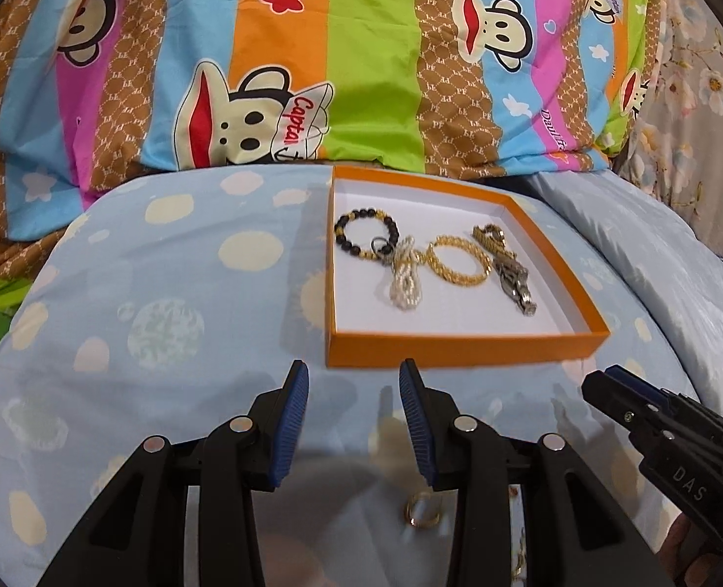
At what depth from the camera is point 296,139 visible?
0.370 m

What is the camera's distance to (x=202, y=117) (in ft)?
0.971

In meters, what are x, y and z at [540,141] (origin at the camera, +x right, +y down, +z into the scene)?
(0.343, -0.286, 0.449)

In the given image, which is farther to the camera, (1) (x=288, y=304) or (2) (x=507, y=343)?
(1) (x=288, y=304)

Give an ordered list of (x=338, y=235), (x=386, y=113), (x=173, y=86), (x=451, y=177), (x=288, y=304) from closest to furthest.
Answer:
(x=288, y=304) → (x=338, y=235) → (x=173, y=86) → (x=386, y=113) → (x=451, y=177)

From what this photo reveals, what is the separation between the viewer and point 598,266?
1.012 ft

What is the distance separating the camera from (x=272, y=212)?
0.841 feet

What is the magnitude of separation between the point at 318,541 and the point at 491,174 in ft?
1.607

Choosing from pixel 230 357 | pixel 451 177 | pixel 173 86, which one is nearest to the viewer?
pixel 230 357

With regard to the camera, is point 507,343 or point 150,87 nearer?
point 507,343

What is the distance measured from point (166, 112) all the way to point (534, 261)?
1.570 ft

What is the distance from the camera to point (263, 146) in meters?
0.352

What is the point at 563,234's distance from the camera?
1.147ft

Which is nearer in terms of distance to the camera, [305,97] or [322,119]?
[305,97]

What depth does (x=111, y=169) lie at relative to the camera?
0.284 metres

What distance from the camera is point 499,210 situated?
0.328 meters

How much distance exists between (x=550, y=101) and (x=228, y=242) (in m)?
0.699

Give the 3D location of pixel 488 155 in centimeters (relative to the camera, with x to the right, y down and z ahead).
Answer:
(20.1, -21.6, 41.2)

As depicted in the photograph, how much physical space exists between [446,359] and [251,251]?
15.7 centimetres

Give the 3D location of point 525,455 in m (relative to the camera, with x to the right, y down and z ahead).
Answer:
(0.047, 0.046, 0.068)

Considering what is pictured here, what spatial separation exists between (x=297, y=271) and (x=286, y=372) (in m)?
0.080

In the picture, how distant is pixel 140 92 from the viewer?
28.2 cm

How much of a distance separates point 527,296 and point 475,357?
97 millimetres
